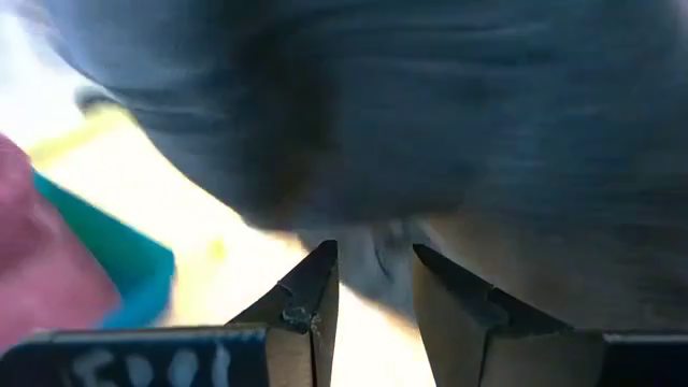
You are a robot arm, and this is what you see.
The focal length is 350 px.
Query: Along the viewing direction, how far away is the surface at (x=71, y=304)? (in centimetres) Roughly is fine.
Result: 27 centimetres
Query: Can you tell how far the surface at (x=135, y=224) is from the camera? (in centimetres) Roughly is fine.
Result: 41 centimetres
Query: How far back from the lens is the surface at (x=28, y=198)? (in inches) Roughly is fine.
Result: 11 inches
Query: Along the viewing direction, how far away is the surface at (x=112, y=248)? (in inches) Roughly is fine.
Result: 13 inches
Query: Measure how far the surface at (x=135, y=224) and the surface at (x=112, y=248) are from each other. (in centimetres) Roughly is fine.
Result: 8 centimetres
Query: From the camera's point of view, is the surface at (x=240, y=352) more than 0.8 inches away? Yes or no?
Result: yes
